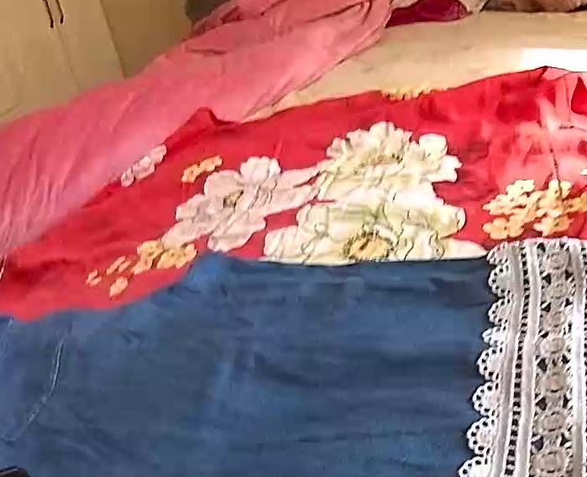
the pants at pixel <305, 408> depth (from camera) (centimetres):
24
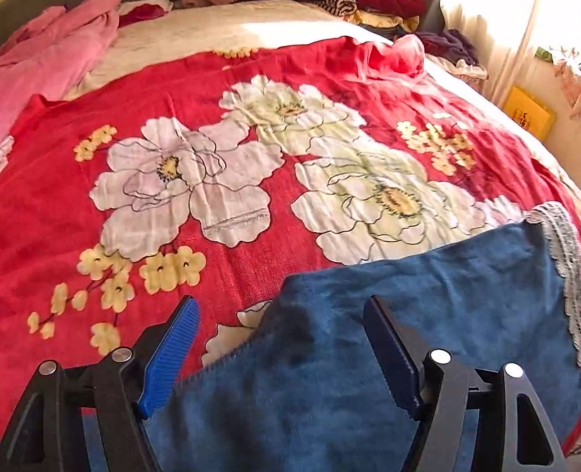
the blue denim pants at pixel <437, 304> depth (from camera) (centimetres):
15
